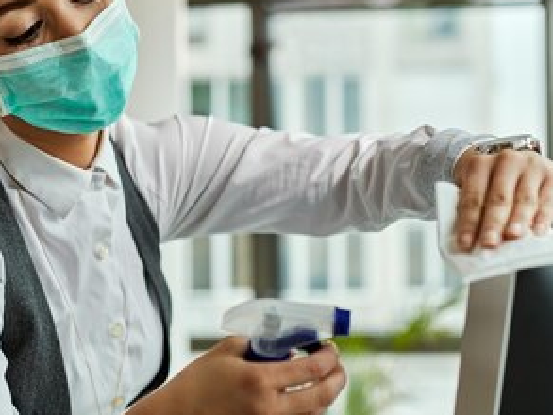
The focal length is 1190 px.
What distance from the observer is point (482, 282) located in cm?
75

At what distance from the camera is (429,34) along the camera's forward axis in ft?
17.2

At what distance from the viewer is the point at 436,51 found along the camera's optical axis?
5261 mm

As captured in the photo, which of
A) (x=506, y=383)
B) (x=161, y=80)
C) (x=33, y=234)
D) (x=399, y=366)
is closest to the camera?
(x=506, y=383)

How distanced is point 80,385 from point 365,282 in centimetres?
423

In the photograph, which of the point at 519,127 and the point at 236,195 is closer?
the point at 236,195

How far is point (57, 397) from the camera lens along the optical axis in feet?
3.73

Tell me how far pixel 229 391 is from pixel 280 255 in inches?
176

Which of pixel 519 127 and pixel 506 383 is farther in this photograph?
pixel 519 127

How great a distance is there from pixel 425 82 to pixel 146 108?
201 cm

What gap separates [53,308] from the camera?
3.77ft

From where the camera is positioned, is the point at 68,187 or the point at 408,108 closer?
the point at 68,187

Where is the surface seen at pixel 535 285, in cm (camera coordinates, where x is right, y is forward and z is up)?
(16, 72, -5)

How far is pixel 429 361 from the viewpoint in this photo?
508 cm

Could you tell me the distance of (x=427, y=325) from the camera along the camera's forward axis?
440cm

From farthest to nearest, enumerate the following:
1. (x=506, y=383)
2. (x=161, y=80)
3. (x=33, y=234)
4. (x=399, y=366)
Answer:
(x=399, y=366) → (x=161, y=80) → (x=33, y=234) → (x=506, y=383)

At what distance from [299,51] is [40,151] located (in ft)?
13.5

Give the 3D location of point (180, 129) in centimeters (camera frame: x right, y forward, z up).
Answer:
(-11, 135, 9)

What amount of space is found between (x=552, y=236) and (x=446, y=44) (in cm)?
460

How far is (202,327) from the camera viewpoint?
5209 millimetres

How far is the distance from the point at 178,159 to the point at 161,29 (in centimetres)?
240

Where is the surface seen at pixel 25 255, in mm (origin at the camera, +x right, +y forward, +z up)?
(-238, 1122, -46)

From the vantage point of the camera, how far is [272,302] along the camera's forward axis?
0.78m
